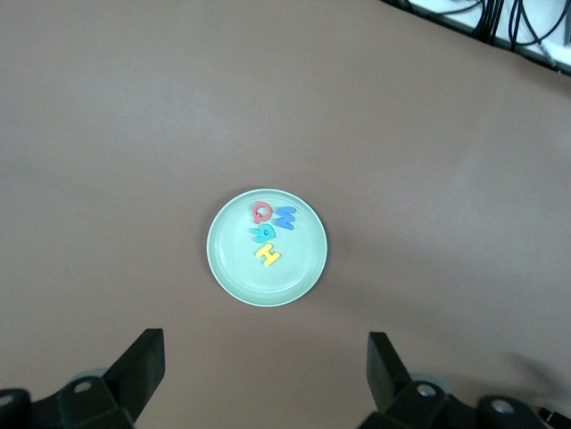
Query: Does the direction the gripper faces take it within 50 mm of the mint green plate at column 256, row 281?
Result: Nope
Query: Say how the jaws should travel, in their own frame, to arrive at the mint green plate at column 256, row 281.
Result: 46 mm to the left, 87 mm down and 433 mm forward
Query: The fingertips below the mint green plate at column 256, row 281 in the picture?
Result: Yep
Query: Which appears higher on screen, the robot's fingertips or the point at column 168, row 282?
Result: The point at column 168, row 282
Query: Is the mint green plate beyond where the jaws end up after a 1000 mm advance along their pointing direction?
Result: Nope
